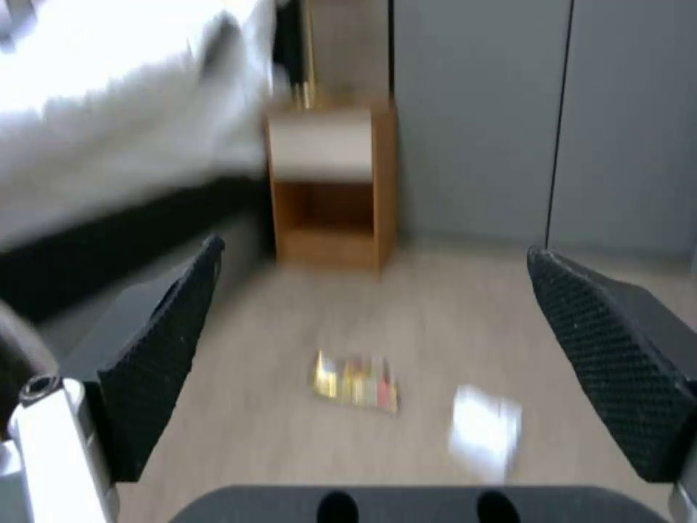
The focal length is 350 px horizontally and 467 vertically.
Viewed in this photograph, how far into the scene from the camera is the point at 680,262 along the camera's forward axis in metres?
1.117

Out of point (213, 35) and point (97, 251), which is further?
point (213, 35)

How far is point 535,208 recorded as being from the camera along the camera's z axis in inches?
48.48

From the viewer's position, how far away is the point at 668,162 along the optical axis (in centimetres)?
105.6

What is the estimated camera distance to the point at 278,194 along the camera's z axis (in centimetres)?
125.6

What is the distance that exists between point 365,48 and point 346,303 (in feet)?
2.317

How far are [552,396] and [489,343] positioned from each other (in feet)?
0.592

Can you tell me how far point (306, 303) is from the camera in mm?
1090

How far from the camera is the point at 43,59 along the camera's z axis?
638mm

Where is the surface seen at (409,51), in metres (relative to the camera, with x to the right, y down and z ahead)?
(0.214, -0.554, 1.235)

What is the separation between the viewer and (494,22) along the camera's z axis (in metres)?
1.126

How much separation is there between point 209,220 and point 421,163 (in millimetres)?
766

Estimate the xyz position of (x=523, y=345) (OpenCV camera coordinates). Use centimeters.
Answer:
(42.7, 15.3, 86.1)

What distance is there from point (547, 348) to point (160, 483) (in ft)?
2.791

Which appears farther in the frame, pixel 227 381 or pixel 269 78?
pixel 269 78

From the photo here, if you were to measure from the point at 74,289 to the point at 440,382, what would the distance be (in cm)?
77.4

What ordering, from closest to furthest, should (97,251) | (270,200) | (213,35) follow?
(97,251)
(213,35)
(270,200)

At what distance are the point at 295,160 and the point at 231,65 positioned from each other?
286 millimetres

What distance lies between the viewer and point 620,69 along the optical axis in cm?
104.3

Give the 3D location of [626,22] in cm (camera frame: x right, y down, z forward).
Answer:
(80.5, -51.9, 101.0)

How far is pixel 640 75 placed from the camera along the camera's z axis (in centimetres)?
102.8

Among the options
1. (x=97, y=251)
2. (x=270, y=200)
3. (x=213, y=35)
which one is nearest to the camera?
(x=97, y=251)

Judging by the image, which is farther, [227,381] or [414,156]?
[414,156]
